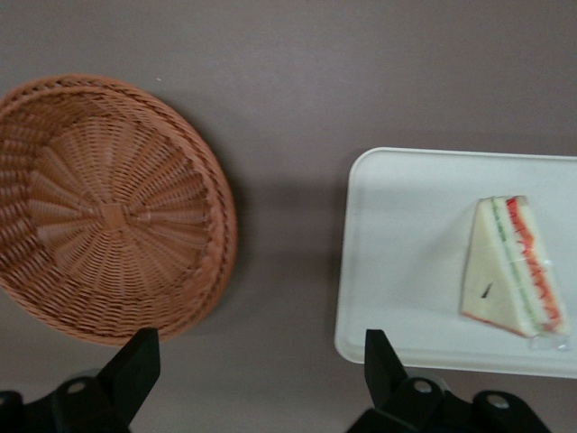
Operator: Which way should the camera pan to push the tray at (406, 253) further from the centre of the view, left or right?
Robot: Left
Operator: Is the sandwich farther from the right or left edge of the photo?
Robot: Left
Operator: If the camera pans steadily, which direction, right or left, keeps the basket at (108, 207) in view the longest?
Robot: Left
